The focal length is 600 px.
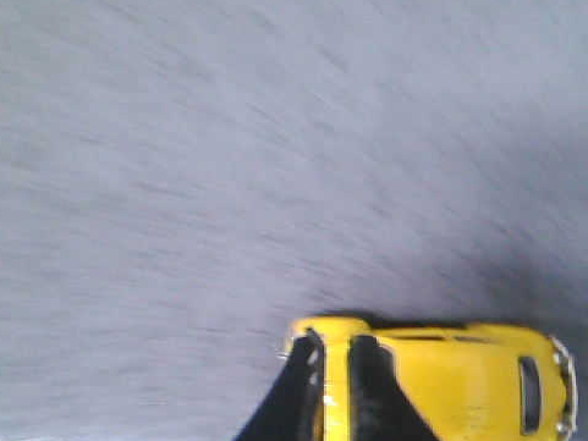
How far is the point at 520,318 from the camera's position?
236 mm

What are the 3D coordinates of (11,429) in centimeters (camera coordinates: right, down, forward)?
(-10.8, 8.0, 24.0)

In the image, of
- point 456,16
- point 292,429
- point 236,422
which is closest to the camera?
point 292,429

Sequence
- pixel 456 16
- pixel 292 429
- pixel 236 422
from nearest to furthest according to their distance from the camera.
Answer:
pixel 292 429 → pixel 236 422 → pixel 456 16

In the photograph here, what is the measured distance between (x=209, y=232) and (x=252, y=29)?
0.299 feet

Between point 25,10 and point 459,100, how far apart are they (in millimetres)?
194

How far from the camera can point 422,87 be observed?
25.5 cm

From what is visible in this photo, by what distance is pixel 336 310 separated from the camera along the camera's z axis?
24.2cm

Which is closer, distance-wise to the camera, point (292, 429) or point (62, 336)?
point (292, 429)

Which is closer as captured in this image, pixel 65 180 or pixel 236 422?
pixel 236 422

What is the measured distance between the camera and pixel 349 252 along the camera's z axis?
0.246m

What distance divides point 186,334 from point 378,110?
0.122 m

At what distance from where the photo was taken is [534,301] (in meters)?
0.237

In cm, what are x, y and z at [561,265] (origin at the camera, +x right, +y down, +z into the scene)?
(10.9, 1.8, 23.9)

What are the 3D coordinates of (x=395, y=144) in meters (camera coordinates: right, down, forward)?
(0.043, -0.032, 0.252)

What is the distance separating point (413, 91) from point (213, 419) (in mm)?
158

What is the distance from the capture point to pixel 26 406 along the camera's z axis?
0.241 m

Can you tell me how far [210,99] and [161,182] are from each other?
0.042 m

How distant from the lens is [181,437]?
0.235 m

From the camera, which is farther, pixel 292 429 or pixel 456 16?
pixel 456 16

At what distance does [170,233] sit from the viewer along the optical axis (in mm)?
252

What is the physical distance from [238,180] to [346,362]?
16.2 centimetres

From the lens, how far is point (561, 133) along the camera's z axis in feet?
0.814
